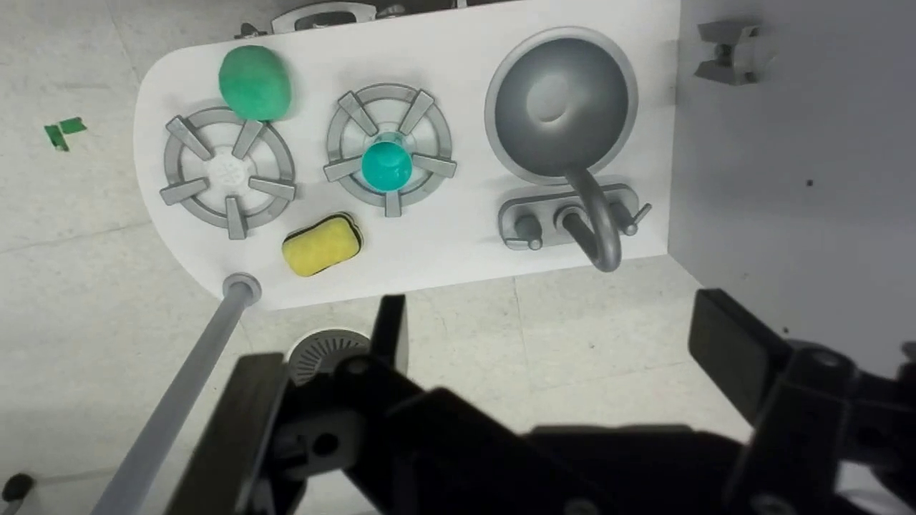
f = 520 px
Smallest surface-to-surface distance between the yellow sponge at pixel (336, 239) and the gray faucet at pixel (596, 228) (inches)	8.3 inches
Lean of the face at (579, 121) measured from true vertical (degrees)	61°
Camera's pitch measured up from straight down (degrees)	25°
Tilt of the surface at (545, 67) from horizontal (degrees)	27°
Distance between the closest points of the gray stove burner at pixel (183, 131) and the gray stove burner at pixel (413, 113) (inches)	1.4 inches
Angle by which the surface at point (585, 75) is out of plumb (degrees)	63°
